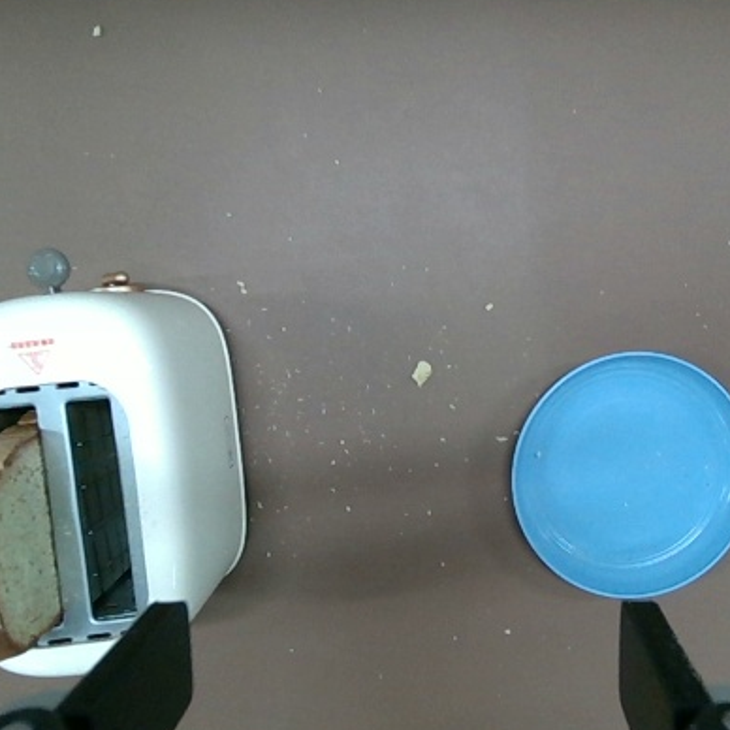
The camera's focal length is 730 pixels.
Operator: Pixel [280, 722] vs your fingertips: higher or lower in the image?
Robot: lower
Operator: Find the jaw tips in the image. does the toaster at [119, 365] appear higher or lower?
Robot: higher
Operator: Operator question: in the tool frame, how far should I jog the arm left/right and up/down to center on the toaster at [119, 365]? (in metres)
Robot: left 0.179 metres; up 0.027 metres
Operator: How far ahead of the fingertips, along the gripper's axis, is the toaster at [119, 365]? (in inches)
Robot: roughly 9.8 inches
